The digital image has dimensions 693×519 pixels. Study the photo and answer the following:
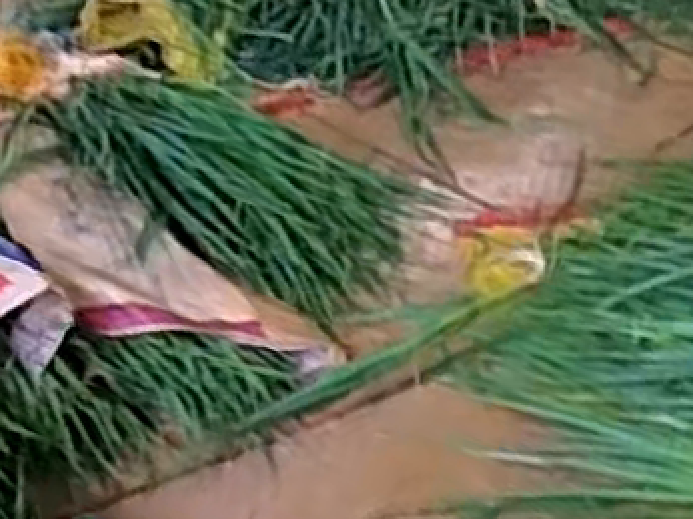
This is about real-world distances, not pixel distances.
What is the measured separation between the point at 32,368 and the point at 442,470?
44.9cm

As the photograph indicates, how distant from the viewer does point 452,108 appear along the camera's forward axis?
2.39 metres

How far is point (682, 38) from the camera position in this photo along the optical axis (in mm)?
2805

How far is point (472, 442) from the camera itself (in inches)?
58.75

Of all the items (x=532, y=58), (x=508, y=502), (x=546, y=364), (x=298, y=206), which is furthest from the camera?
(x=532, y=58)

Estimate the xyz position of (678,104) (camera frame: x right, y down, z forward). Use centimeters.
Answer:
(60.2, -27.9, 246.1)

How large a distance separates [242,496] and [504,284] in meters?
0.53

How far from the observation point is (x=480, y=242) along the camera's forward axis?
1896 millimetres

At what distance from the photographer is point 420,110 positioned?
2371 mm

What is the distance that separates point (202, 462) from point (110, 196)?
40.6cm

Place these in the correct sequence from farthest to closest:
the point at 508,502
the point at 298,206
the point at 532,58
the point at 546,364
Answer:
the point at 532,58, the point at 298,206, the point at 546,364, the point at 508,502

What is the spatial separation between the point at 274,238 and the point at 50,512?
517 mm

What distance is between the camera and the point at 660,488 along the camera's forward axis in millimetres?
1407

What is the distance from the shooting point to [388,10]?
2571mm

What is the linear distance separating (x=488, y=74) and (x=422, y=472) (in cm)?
119.3

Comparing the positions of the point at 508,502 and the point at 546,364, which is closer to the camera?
the point at 508,502

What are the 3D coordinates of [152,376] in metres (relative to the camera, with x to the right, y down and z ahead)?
(-0.212, 0.129, 1.484)

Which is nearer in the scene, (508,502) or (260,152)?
(508,502)

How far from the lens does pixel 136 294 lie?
149.5 centimetres

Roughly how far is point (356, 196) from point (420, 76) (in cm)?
59.3

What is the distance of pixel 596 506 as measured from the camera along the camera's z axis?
1.39 metres

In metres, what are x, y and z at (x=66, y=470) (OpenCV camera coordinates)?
(-0.289, 0.218, 1.390)
